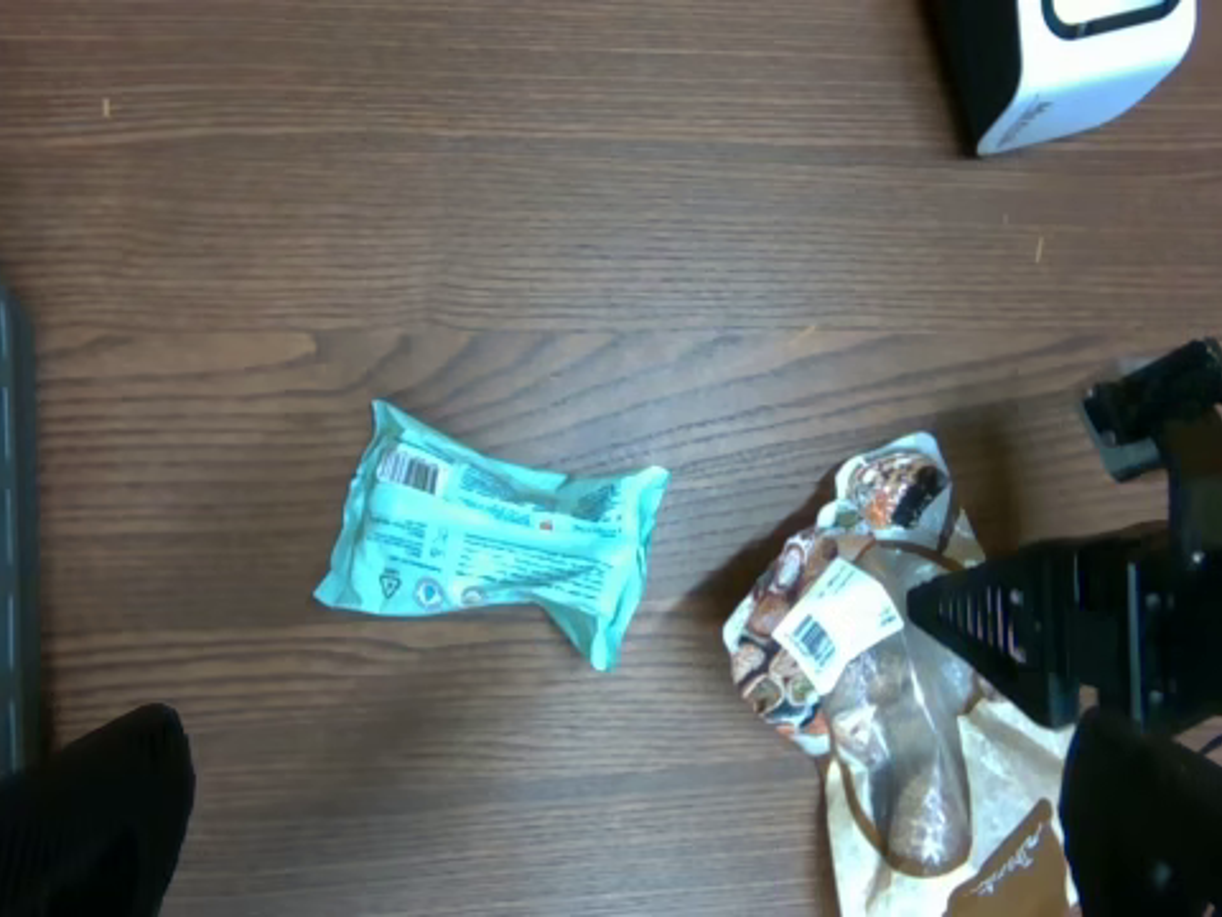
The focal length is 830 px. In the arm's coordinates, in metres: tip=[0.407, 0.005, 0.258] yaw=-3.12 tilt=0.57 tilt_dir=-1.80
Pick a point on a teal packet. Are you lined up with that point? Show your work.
Teal packet: pixel (472, 533)
Spot straight below the gripper: (516, 603)
Gap right in the image: about -0.017 m
Gap up in the image: about 0.027 m
Image right, in the arm's axes = (cos(yaw), sin(yaw)) = (cos(-3.12), sin(-3.12)) = (-1.000, -0.022)
Image up, in the arm's axes = (-sin(yaw), cos(yaw)) = (0.022, -1.000)
Move = gap right * image right + gap up * image up = -0.017 * (-1.000, -0.022) + 0.027 * (0.022, -1.000) = (0.018, -0.027) m
Goal = tip + move = (0.407, 0.005) + (0.018, -0.027) = (0.425, -0.022) m
Length of the move = sqrt(0.018^2 + (-0.027)^2) = 0.032 m
Lined up (within 0.02 m)? 0.032 >= 0.02, so no
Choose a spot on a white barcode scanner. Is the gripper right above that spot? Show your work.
White barcode scanner: pixel (1055, 62)
Spot straight below the gripper: (516, 603)
Gap right in the image: about 0.220 m
Gap up in the image: about 0.229 m
Image right, in the arm's axes = (cos(yaw), sin(yaw)) = (cos(-3.12), sin(-3.12)) = (-1.000, -0.022)
Image up, in the arm's axes = (-sin(yaw), cos(yaw)) = (0.022, -1.000)
Move = gap right * image right + gap up * image up = 0.220 * (-1.000, -0.022) + 0.229 * (0.022, -1.000) = (-0.215, -0.234) m
Goal = tip + move = (0.407, 0.005) + (-0.215, -0.234) = (0.192, -0.229) m
Length of the move = sqrt((-0.215)^2 + (-0.234)^2) = 0.318 m
Lined up (within 0.02 m)? 0.318 >= 0.02, so no
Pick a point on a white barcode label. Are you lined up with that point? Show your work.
White barcode label: pixel (841, 620)
Spot straight below the gripper: (516, 603)
Gap right in the image: about 0.141 m
Gap up in the image: about -0.008 m
Image right, in the arm's axes = (cos(yaw), sin(yaw)) = (cos(-3.12), sin(-3.12)) = (-1.000, -0.022)
Image up, in the arm's axes = (-sin(yaw), cos(yaw)) = (0.022, -1.000)
Move = gap right * image right + gap up * image up = 0.141 * (-1.000, -0.022) + (-0.008) * (0.022, -1.000) = (-0.141, 0.005) m
Goal = tip + move = (0.407, 0.005) + (-0.141, 0.005) = (0.266, 0.010) m
Length of the move = sqrt((-0.141)^2 + 0.005^2) = 0.141 m
Lined up (within 0.02 m)? 0.141 >= 0.02, so no
